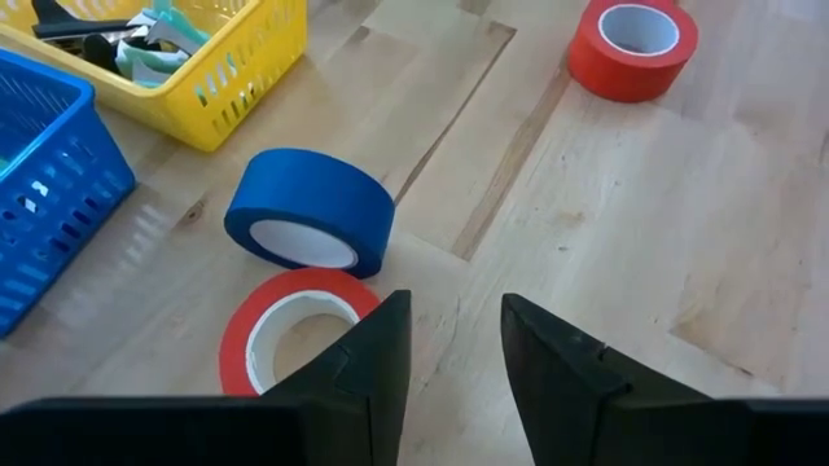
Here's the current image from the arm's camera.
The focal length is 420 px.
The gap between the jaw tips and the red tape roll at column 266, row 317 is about 81 mm.
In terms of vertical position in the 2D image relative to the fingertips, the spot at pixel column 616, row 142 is further up.
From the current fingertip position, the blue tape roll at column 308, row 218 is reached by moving 46 mm left, 15 mm up and 33 mm forward.
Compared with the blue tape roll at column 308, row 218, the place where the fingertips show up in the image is lower.
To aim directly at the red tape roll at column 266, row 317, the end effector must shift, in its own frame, down.
